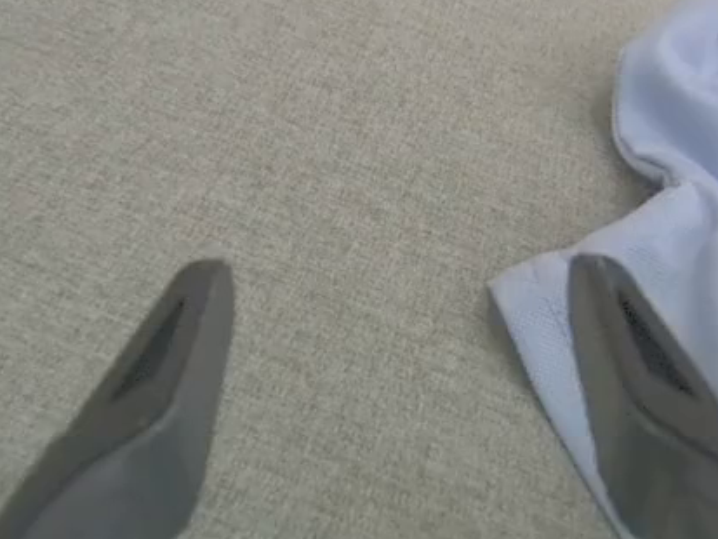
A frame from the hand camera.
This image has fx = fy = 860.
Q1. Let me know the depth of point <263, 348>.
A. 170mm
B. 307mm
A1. A

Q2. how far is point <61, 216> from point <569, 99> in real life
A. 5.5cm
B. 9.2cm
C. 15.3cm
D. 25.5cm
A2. C

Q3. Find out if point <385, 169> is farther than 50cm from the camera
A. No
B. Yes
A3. A

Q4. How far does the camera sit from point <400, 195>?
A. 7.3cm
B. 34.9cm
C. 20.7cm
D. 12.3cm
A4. C

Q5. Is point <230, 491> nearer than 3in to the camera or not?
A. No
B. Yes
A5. A

